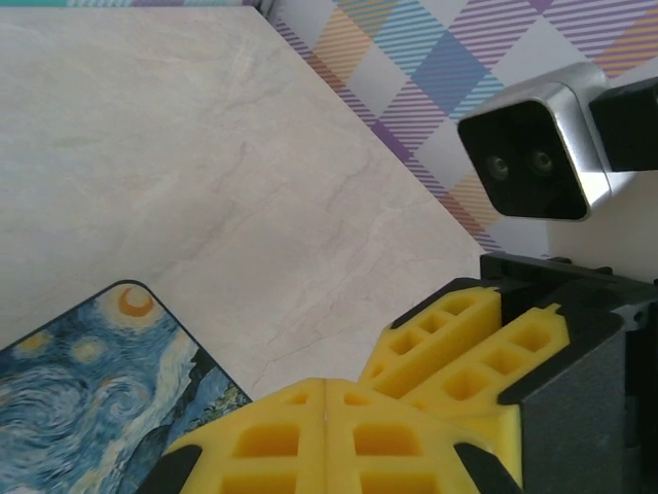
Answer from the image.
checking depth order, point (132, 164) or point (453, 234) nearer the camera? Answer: point (132, 164)
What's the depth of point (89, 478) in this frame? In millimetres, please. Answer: 192
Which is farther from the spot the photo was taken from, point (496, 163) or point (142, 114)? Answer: point (142, 114)
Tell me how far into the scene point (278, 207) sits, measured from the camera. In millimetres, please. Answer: 456
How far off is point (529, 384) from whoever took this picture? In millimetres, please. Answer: 94
